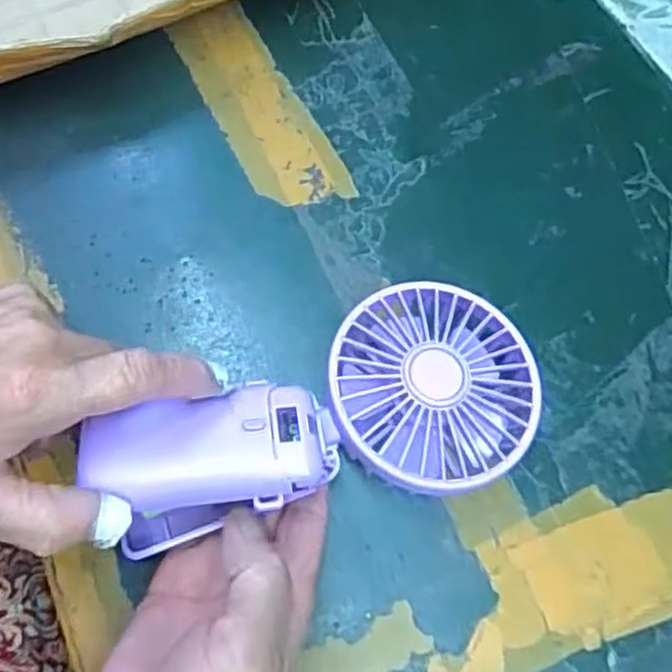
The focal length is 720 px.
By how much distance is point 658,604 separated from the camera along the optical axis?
0.34 meters

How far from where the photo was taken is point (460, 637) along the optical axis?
0.34 meters

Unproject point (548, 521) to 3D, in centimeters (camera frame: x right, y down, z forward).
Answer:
(9.0, 7.4, 34.9)

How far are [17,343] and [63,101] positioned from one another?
0.674 ft

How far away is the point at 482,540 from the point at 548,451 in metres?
0.05

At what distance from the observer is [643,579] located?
34.5 cm

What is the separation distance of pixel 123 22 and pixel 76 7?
0.254ft

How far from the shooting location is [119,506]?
26.8cm

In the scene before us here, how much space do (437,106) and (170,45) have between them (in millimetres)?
162

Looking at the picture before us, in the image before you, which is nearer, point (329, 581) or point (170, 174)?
point (329, 581)

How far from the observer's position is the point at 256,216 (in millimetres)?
378

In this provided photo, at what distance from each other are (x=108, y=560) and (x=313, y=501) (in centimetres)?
9.7

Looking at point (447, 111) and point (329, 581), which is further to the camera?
point (447, 111)

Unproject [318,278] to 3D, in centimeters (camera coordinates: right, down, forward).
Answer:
(-1.1, -3.3, 37.0)

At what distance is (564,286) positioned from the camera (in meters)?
0.38

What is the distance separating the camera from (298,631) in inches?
11.15

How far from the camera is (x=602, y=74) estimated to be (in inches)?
16.16

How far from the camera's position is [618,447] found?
0.36 metres

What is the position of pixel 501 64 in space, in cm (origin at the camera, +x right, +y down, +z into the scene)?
(9.5, -16.2, 40.9)

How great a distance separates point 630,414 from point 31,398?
0.27 metres
